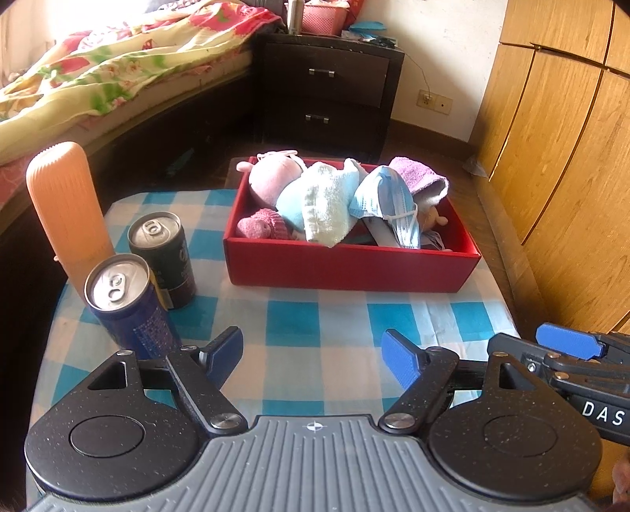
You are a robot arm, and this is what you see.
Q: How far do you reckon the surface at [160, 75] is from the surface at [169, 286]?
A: 53.2 centimetres.
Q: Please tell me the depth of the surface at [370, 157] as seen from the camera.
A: 108.6 centimetres.
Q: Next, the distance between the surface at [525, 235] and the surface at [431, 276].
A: 59.9 centimetres.
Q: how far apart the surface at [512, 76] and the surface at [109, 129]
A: 129.0 centimetres.
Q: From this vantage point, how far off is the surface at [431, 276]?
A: 32.1 centimetres.
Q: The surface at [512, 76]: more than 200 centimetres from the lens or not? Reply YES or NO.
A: NO.
